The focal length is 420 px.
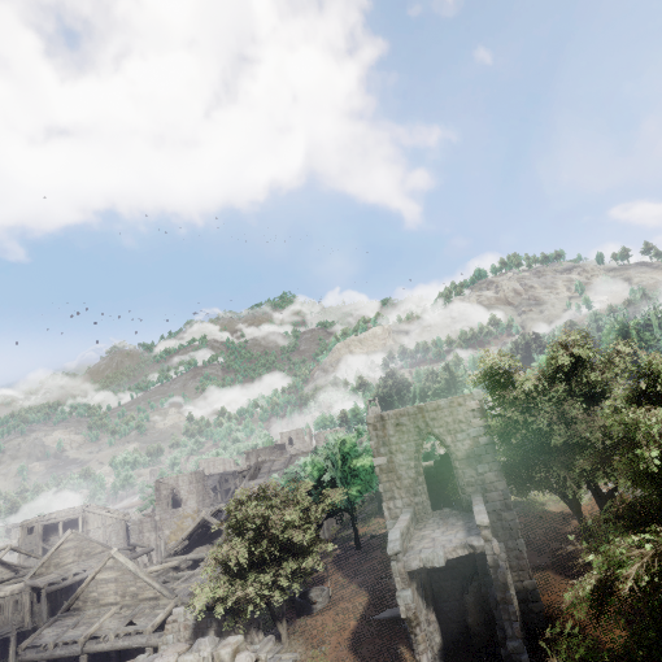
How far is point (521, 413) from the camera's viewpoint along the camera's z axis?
774 inches

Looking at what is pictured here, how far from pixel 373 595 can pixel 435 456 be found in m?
18.6

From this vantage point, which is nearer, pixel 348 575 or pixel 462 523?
pixel 462 523

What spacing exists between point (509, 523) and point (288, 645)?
12449mm

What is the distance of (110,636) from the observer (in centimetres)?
2507

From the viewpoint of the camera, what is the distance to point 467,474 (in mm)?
19918

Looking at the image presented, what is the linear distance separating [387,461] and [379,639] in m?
7.99

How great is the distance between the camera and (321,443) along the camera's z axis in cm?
8027

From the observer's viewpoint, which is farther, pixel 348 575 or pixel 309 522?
pixel 348 575

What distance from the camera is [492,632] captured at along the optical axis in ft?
56.7

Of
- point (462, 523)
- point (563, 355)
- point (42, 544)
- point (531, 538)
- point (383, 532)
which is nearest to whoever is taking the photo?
point (462, 523)

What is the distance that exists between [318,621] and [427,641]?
935cm

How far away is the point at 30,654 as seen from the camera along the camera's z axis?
87.0ft

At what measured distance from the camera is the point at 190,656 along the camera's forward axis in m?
11.3

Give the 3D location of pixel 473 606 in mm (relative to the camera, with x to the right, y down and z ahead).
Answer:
(6193, 11815, 17925)

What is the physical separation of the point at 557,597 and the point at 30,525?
67.3m

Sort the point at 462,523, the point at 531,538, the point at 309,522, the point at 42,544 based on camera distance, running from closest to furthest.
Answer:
1. the point at 462,523
2. the point at 309,522
3. the point at 531,538
4. the point at 42,544

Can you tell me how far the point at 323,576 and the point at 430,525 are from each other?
44.7 feet

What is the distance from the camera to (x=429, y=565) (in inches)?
583

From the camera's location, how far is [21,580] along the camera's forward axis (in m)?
44.2

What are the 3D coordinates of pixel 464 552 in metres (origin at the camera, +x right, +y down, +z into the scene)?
(4.90, 8.02, 15.06)

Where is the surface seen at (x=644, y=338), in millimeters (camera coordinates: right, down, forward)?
(32746, 970, 40605)
